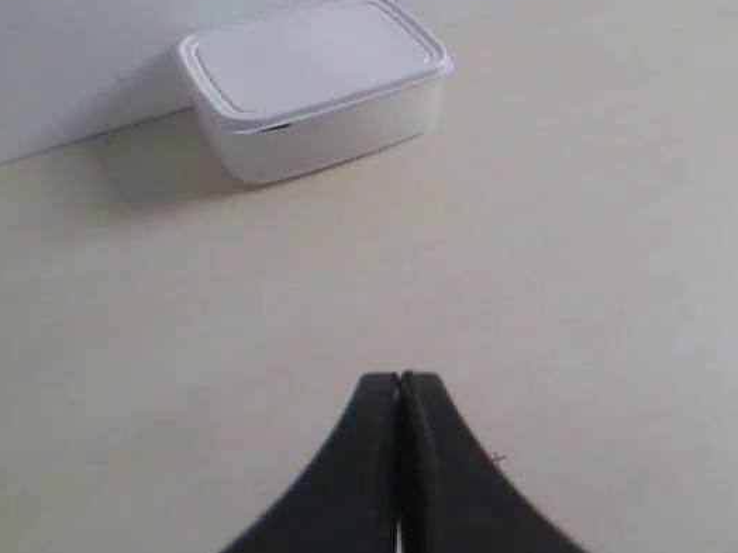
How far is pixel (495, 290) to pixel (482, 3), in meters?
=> 0.365 m
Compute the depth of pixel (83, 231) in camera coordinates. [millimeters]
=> 493 mm
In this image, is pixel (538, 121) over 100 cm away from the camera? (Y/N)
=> N
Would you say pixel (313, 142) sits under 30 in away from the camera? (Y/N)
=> Y
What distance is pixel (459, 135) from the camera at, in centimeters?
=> 56.5 cm
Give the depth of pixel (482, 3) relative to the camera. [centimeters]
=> 68.1 cm
